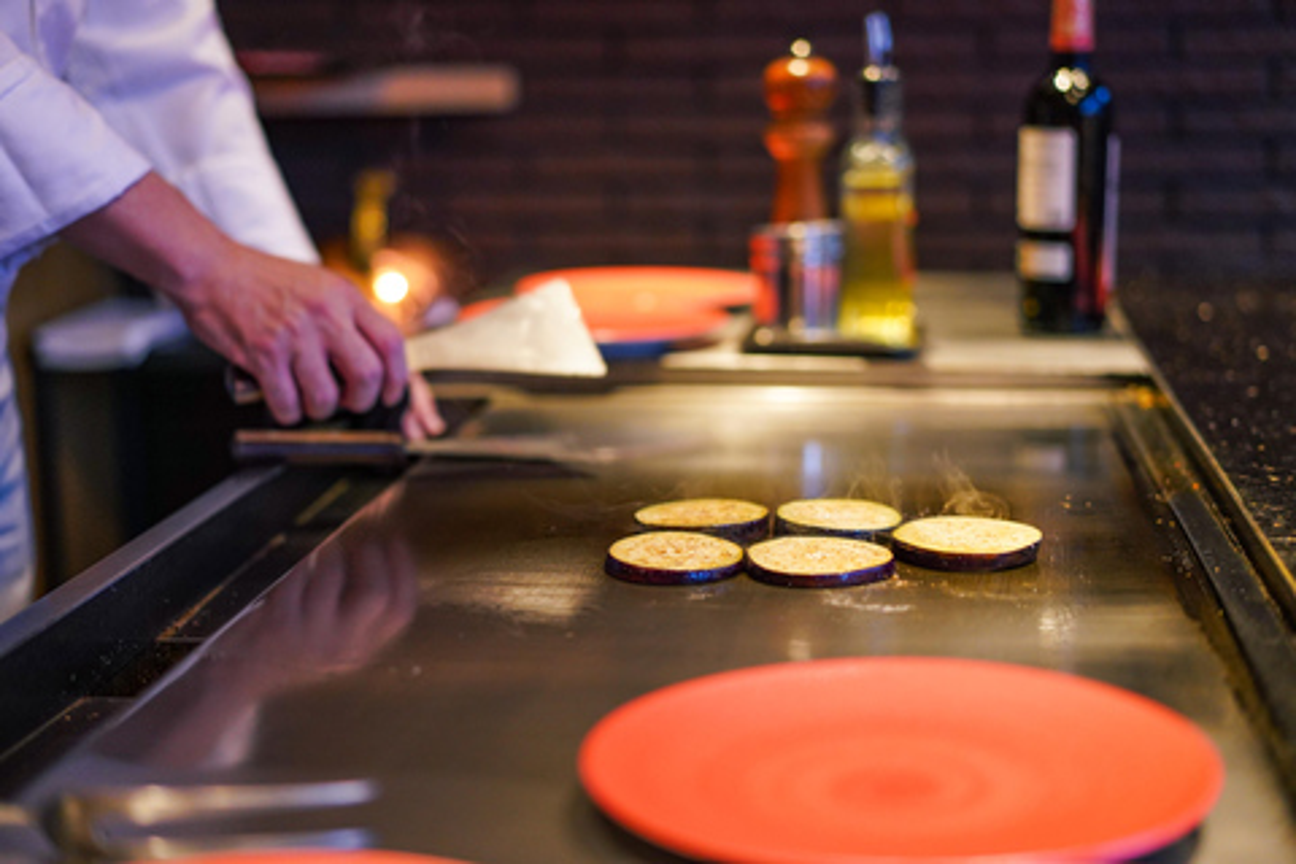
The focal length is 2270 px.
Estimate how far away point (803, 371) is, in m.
1.78
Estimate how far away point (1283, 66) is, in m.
2.78
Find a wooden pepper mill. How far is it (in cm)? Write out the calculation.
Pixel: (800, 130)
Opposite edges: (797, 220), (800, 39)
Size in the image = √((800 − 797)² + (220 − 39)²) = 181 px
True size ≈ 15.0 cm
Distance from the camera = focal length × true size ÷ size in the image = 2270 × 15.0 ÷ 181 = 188.1 cm
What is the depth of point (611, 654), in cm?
123.1
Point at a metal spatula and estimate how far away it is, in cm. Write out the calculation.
Pixel: (498, 344)
Opposite edges: (228, 382), (587, 328)
Size in the image = √((587 − 228)² + (382 − 328)²) = 363 px
True size ≈ 26.1 cm
Distance from the camera = focal length × true size ÷ size in the image = 2270 × 26.1 ÷ 363 = 163.2 cm
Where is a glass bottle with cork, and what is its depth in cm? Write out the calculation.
Pixel: (878, 203)
Opposite edges: (878, 14), (878, 344)
Size in the image = 344 − 14 = 330 px
True size ≈ 27.2 cm
Distance from the camera = focal length × true size ÷ size in the image = 2270 × 27.2 ÷ 330 = 187.1 cm
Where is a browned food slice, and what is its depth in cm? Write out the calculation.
Pixel: (965, 544)
Opposite edges: (892, 541), (1038, 544)
Size in the image = √((1038 − 892)² + (544 − 541)²) = 146 px
True size ≈ 8.6 cm
Distance from the camera = focal length × true size ÷ size in the image = 2270 × 8.6 ÷ 146 = 133.7 cm
